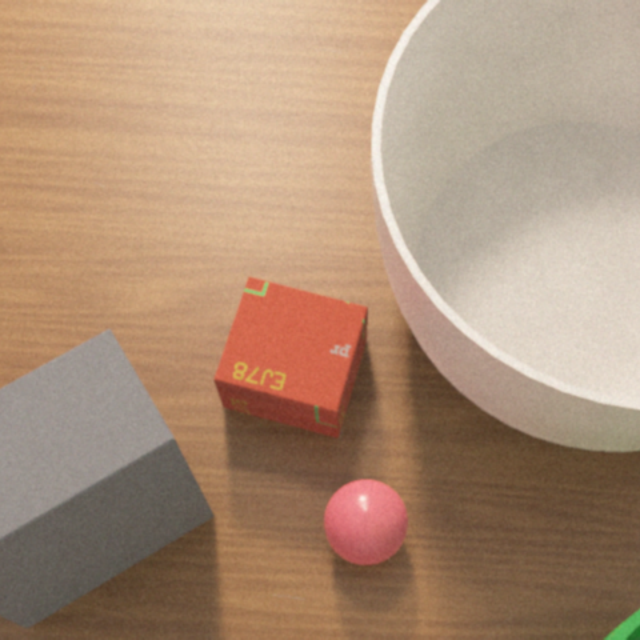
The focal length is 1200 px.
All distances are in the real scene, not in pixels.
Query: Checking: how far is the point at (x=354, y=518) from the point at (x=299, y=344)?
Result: 87 millimeters
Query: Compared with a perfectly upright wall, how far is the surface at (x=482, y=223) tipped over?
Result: 90 deg
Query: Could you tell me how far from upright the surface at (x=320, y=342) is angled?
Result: 90 deg
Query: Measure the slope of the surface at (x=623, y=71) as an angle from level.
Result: 74 deg
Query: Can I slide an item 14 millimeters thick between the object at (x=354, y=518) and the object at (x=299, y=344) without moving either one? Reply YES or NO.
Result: YES
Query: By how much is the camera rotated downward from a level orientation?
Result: 69 deg
